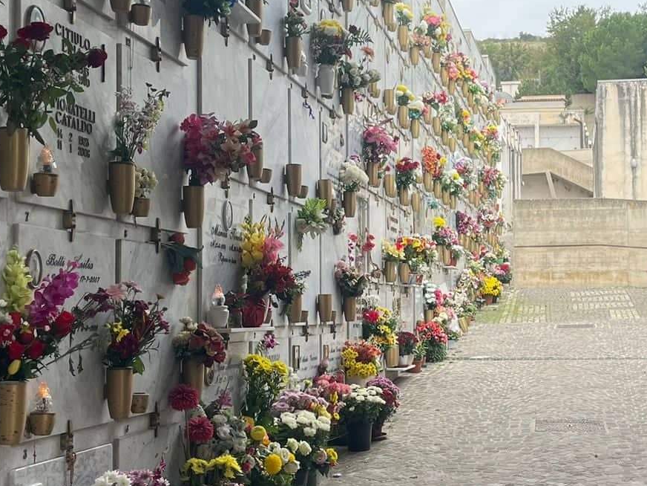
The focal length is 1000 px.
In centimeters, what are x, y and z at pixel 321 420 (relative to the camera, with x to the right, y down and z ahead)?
(0, 137, 777)

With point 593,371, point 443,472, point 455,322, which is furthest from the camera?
point 455,322

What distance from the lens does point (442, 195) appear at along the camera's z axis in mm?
19055

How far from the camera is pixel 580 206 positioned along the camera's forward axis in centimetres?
2965

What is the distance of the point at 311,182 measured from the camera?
406 inches

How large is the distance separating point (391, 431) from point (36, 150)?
21.2 ft

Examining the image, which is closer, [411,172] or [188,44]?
[188,44]

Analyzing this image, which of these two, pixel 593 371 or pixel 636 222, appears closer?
pixel 593 371

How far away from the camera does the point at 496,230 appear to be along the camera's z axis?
90.1ft

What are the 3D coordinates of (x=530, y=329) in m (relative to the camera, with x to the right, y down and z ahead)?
(4.11, 1.71, 19.53)

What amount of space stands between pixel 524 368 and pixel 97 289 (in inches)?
390

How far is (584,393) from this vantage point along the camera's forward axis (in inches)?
485

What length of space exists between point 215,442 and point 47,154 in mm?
2552

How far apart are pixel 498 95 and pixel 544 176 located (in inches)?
290

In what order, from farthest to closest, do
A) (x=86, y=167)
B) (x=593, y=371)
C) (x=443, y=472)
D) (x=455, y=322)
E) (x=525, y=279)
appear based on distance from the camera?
(x=525, y=279) → (x=455, y=322) → (x=593, y=371) → (x=443, y=472) → (x=86, y=167)

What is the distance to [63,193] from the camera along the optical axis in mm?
5364

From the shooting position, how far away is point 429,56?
60.5ft

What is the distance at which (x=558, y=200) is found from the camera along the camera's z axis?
30.5m

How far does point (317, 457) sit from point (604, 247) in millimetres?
22493

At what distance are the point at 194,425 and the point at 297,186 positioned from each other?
3.37 m

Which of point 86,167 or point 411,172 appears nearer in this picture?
point 86,167

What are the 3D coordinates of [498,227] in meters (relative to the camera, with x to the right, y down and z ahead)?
(4.95, -0.45, 27.98)

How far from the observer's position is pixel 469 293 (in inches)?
860
